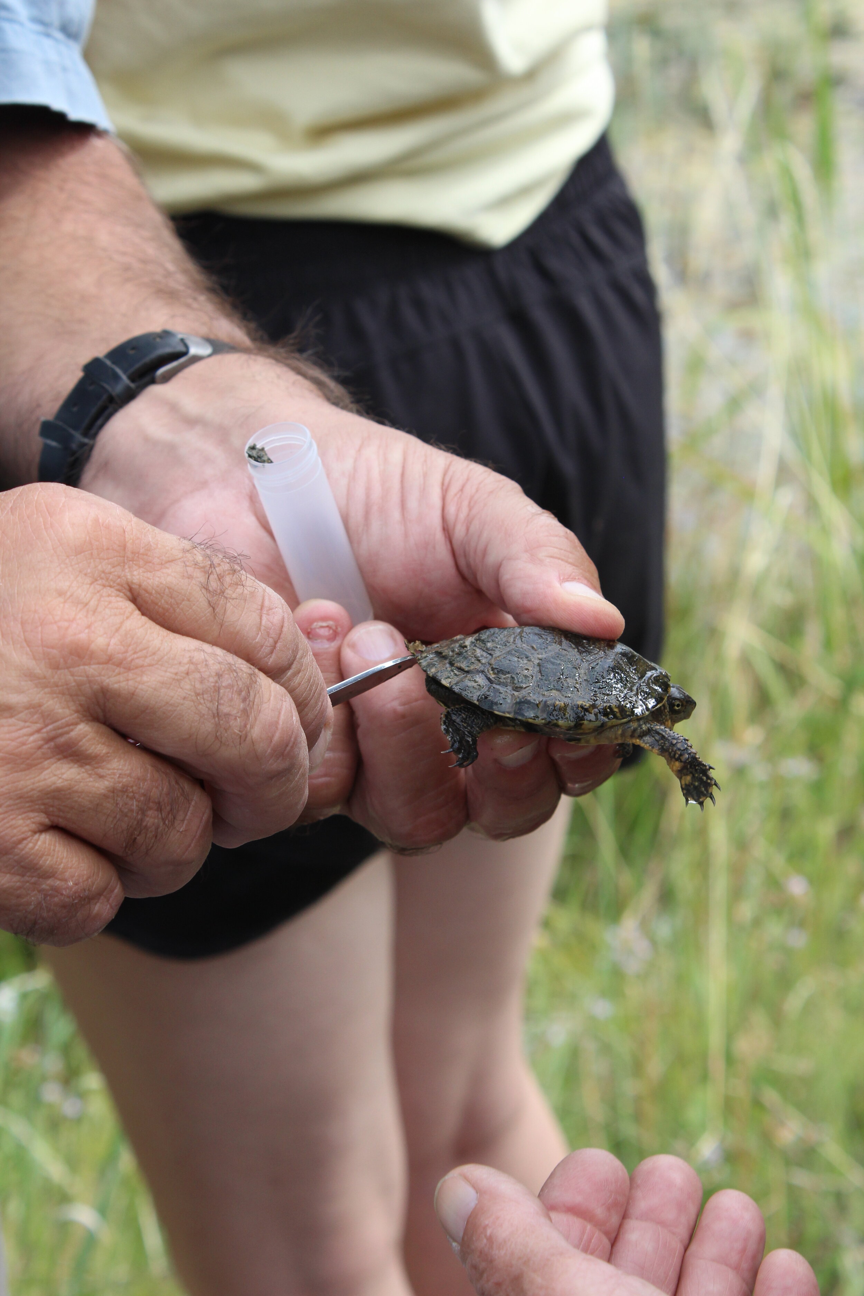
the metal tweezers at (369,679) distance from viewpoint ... 0.344 metres
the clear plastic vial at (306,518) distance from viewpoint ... 0.349 metres
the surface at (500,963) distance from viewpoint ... 0.474 metres
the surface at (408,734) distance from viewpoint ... 0.354 metres
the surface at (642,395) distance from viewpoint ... 0.470 metres
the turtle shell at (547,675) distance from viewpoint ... 0.347 metres
